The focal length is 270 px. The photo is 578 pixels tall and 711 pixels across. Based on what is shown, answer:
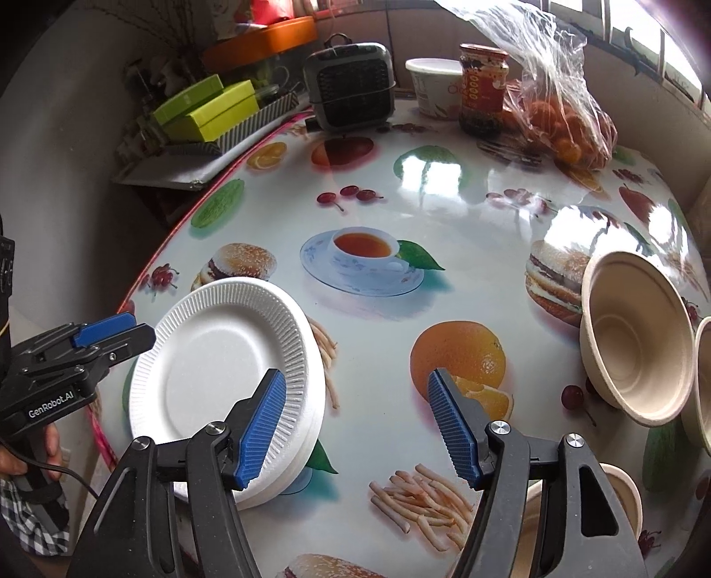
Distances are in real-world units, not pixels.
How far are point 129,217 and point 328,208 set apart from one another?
101.9 cm

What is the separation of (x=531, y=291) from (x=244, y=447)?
0.21m

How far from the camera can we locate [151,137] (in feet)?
1.81

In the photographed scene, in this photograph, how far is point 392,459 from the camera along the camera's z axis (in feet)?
0.48

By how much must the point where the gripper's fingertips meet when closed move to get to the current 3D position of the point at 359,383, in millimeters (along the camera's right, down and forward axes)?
(2, 16, 45)

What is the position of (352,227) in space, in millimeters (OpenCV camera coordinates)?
(-2, -68, 244)

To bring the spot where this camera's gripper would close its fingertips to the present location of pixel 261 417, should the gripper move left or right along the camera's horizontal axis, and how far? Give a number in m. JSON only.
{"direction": "left", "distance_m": 0.034}

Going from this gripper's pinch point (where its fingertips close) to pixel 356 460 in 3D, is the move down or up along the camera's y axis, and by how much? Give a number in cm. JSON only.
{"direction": "down", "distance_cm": 6.1}

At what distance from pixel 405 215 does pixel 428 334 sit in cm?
11.8

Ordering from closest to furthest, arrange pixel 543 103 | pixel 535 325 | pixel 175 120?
pixel 535 325
pixel 543 103
pixel 175 120

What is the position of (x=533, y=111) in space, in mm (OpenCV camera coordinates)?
(244, -261, 246)

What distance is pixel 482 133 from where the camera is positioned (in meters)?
0.30

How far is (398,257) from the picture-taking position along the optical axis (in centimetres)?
21.8

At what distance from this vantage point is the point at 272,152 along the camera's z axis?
356 mm

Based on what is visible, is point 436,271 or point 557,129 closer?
point 436,271

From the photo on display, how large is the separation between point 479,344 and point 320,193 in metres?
0.22

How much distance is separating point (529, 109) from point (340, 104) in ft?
0.88

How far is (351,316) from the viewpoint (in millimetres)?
200

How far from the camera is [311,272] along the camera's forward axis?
22.7 centimetres

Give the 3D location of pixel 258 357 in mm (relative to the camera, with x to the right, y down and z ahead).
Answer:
(-69, 40, 186)

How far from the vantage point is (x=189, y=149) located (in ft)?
1.51

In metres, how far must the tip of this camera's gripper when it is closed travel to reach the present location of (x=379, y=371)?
0.05

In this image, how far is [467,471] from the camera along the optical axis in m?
0.07

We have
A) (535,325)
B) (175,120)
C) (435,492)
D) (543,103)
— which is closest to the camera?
(435,492)

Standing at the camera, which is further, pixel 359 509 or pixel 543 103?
pixel 543 103

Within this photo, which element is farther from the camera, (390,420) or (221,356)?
(221,356)

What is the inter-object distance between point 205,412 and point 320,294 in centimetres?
13.1
